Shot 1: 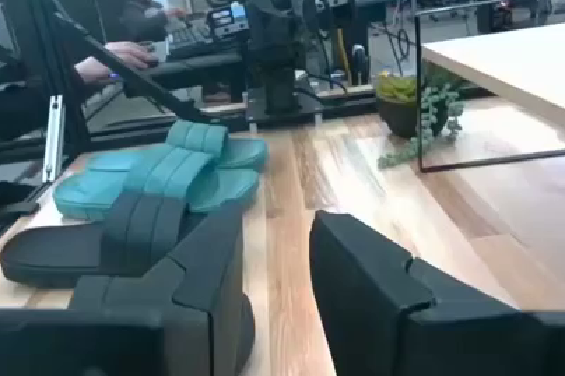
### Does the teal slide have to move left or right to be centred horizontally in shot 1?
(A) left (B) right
B

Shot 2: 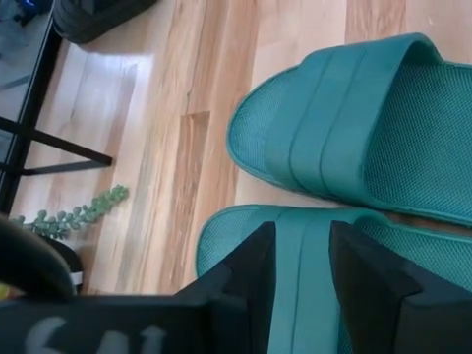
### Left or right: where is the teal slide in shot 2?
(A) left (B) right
B

